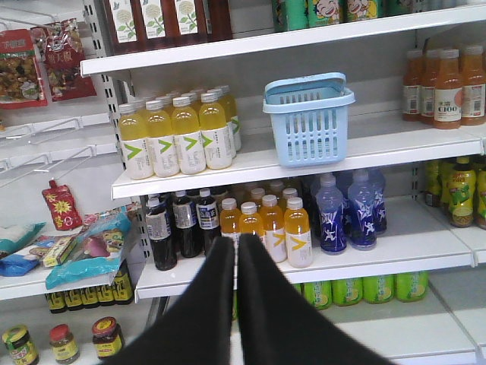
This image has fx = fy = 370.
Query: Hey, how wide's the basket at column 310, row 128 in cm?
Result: 16.2 cm
